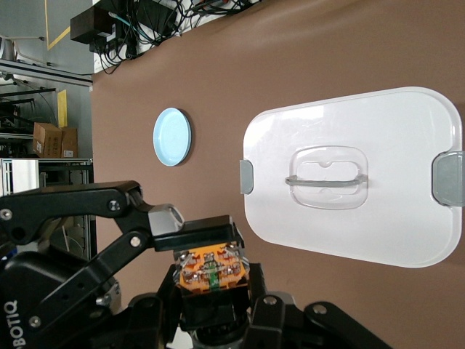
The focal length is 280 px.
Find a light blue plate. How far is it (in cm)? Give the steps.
Position in the image: (171, 130)
Edge pixels: (172, 107), (172, 166)
Apparent size = 166 - 107 = 59 px
True size ≈ 18.6 cm
Depth = focal length * true size / apparent size = 280 * 18.6 / 59 = 88.3 cm
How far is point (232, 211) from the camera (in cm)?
76.7
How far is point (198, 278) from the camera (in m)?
0.126
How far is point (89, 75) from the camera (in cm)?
128.2
